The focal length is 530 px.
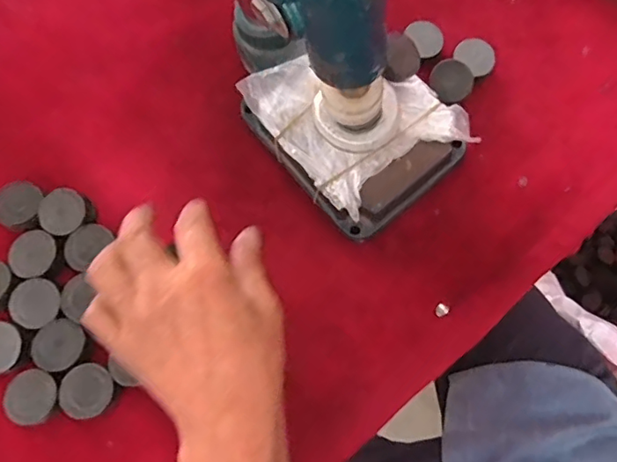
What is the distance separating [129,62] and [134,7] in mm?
50

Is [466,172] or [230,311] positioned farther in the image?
[466,172]

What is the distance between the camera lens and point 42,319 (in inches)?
15.46

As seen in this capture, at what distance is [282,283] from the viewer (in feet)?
1.29

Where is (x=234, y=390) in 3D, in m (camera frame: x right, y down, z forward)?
(-0.036, 0.083, 0.298)

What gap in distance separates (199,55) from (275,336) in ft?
0.82

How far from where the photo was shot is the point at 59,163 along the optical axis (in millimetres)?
435

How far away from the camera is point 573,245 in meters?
0.37

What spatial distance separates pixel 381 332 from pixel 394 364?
0.078 ft

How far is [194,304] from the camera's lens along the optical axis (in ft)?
1.00

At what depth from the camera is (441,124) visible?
36.2 centimetres

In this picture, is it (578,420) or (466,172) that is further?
(578,420)

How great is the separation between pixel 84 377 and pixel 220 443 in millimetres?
129

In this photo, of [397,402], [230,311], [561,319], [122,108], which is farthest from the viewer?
[561,319]

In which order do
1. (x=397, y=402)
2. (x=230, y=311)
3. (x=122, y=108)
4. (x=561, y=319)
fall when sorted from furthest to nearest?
(x=561, y=319) > (x=122, y=108) > (x=397, y=402) > (x=230, y=311)

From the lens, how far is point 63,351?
0.39 meters

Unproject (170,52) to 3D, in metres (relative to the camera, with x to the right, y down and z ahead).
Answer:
(-0.111, -0.149, 0.453)

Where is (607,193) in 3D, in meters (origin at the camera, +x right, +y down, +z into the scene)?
(0.227, -0.028, 0.371)

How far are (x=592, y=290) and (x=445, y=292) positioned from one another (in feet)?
1.76

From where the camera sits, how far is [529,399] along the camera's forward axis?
1.611 ft

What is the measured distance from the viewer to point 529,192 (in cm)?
38.5

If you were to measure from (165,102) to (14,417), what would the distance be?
0.24 metres
